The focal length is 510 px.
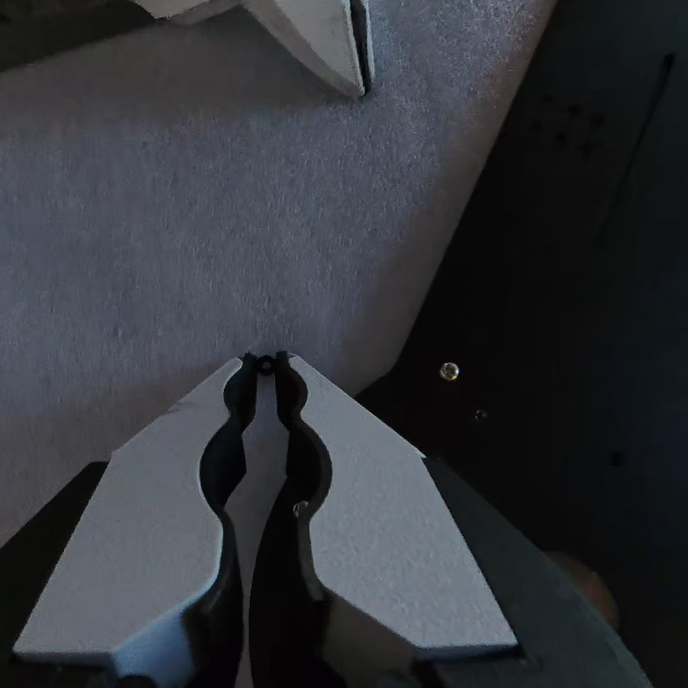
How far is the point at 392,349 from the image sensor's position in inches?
6.21

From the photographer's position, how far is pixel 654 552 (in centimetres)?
14.6

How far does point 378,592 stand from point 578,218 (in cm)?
13.7

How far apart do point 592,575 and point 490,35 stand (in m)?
0.167

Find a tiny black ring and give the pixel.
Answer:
[264, 364]

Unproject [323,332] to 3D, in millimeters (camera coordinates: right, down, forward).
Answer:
(-8, -2, 157)

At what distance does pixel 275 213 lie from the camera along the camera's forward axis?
16.3 cm

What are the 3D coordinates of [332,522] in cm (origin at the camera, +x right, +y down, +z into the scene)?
(-0.2, 2.9, 8.0)

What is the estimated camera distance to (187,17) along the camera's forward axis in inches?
6.57

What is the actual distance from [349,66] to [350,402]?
0.349 ft

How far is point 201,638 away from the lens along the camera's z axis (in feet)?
0.210

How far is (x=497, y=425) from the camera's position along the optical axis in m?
0.149

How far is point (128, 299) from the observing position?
0.498 feet

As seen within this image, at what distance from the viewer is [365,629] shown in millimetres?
64
